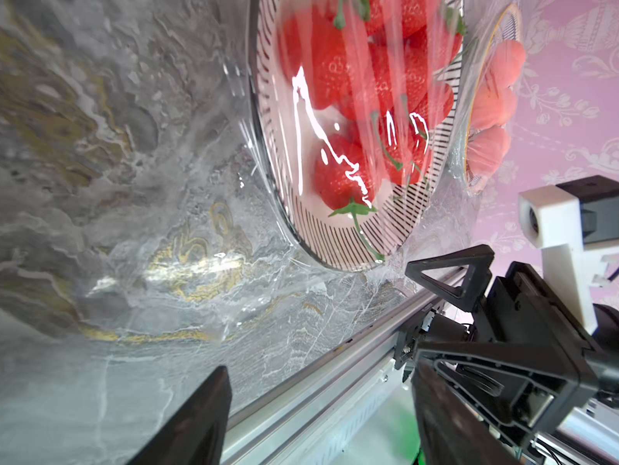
Depth estimate for the spot at pixel (430, 116), please. Answer in meters. -> From the lens, the spot at pixel (430, 116) is about 0.17 metres away.
Report the point-to-point distance between the spot at pixel (483, 383) and the spot at pixel (430, 116). Answer in meters. -> The spot at pixel (483, 383) and the spot at pixel (430, 116) sit about 0.17 metres from each other.
Need depth of the spot at pixel (132, 445) from the camera. Answer in meters. -> Seen from the camera, the spot at pixel (132, 445) lies at a depth of 0.13 metres.
Q: distance between the spot at pixel (132, 445) and the spot at pixel (123, 433) (meters)? -> Between the spot at pixel (132, 445) and the spot at pixel (123, 433), the distance is 0.01 metres.
Who's farther from the camera here, the spot at pixel (175, 349) or the spot at pixel (288, 324)? -> Measured from the camera, the farther of the spot at pixel (175, 349) and the spot at pixel (288, 324) is the spot at pixel (288, 324).
Camera-to-spot at pixel (211, 256) range (meters)? -> The z-distance from the camera to the spot at pixel (211, 256) is 0.14 metres.
Looking at this photo, is the spot at pixel (123, 433) or the spot at pixel (483, 383) farther from where the picture was taken? -> Ranking the spot at pixel (123, 433) and the spot at pixel (483, 383) by depth, the farther comes out as the spot at pixel (483, 383).
